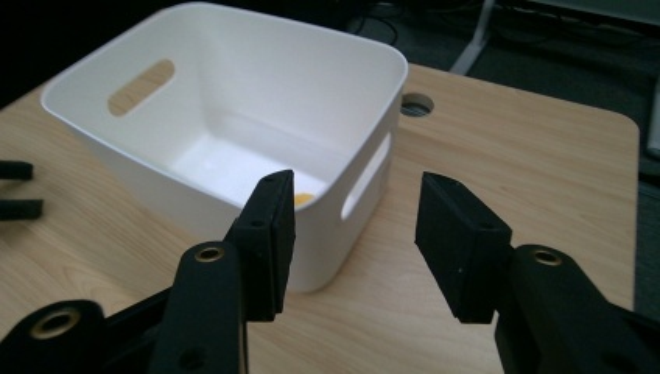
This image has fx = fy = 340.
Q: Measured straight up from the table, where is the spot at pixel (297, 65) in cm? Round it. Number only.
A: 10
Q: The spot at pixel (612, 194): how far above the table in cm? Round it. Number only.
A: 0
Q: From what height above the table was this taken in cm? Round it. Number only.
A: 30
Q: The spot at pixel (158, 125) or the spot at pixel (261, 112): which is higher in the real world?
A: spot at pixel (158, 125)
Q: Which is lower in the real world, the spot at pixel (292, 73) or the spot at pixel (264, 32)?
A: spot at pixel (292, 73)
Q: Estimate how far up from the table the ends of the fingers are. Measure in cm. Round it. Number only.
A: 20
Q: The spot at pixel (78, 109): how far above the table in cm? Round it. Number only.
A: 12
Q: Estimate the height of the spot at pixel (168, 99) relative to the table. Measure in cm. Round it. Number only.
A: 7
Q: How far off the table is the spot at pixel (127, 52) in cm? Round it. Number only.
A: 13
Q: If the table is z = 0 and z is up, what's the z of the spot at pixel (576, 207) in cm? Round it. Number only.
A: 0
